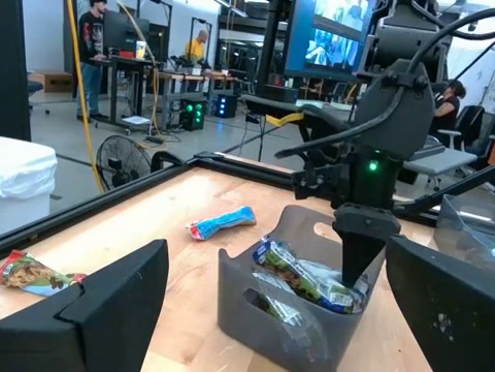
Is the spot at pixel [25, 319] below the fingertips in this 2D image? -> yes
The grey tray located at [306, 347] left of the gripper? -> no
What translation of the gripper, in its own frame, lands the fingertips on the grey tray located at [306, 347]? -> right by 42 mm, down by 165 mm, forward by 121 mm
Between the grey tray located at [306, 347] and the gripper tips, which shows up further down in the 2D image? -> the grey tray located at [306, 347]
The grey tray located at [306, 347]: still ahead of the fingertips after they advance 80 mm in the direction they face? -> yes
